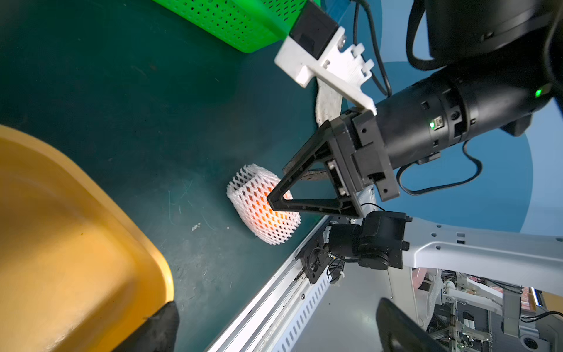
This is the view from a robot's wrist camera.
(1) Measure how far the yellow tray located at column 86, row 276 is from the gripper's fingertips. (in mm) Roughly is fine. Digits only.
Solution: 168
